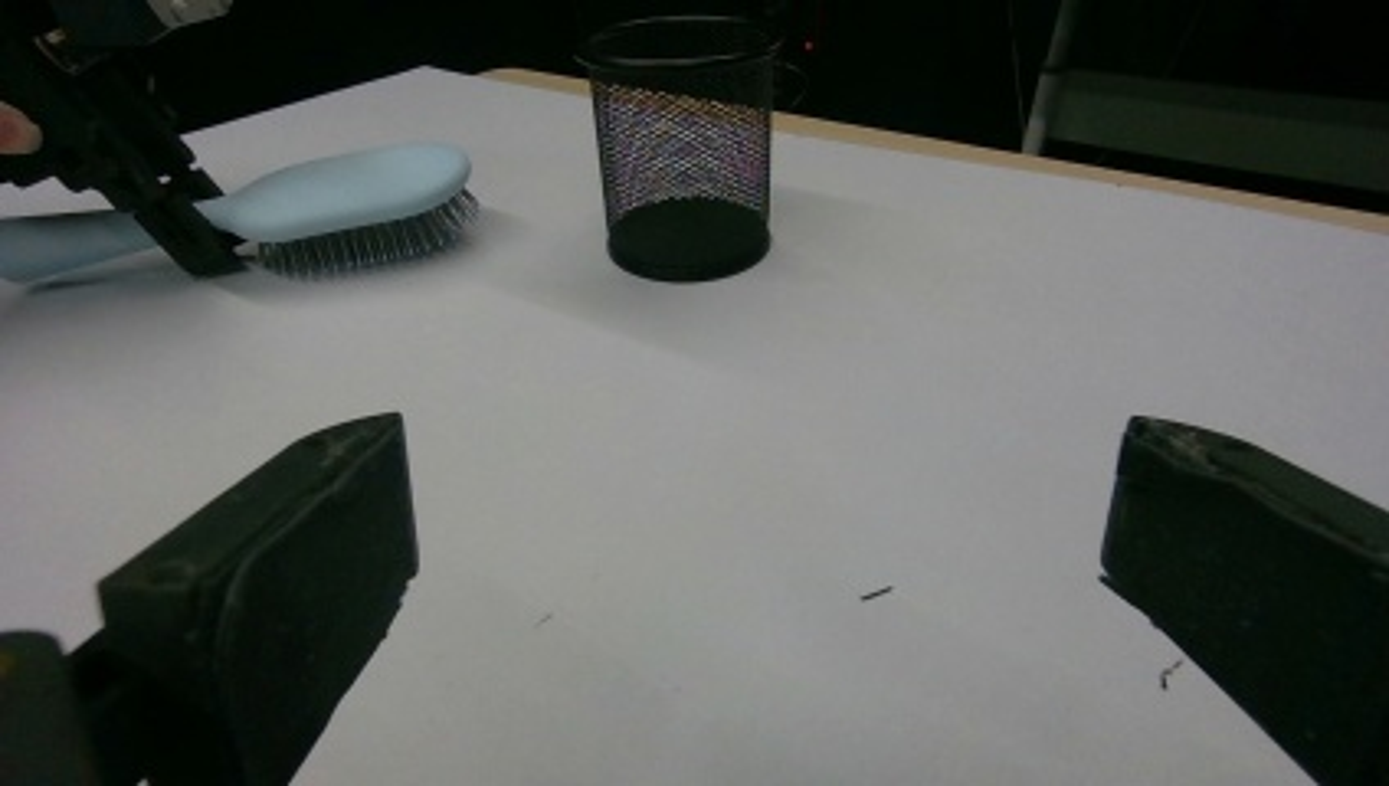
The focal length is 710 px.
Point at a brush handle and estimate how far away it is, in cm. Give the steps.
Position in the image: (50, 243)
Edge pixels: (74, 213), (79, 268)
Size in pixels = sqrt((79 - 74)^2 + (268 - 213)^2) = 55 px
True size: about 2.6 cm
Depth = focal length * true size / size in pixels = 710 * 2.6 / 55 = 33.6 cm
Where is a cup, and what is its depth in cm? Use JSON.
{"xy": [676, 67], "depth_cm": 27.1}
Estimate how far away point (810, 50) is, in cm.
183.3
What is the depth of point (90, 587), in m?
0.21
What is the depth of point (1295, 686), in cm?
6.7
